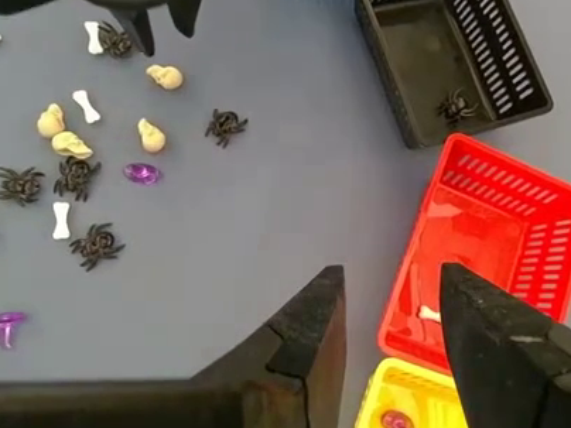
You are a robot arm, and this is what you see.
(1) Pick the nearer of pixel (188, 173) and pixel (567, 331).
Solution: Pixel (567, 331) is nearer the lens.
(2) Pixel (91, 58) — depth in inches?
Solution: I'd estimate 14.0 inches.
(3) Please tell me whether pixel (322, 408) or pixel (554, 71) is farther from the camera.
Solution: Pixel (554, 71).
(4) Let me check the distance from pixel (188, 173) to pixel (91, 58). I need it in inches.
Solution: 4.4 inches
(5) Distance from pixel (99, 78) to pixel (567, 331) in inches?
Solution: Close to 14.1 inches.
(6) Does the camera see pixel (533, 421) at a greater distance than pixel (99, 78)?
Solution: no
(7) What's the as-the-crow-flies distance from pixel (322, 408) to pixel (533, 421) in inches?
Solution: They're about 1.2 inches apart.
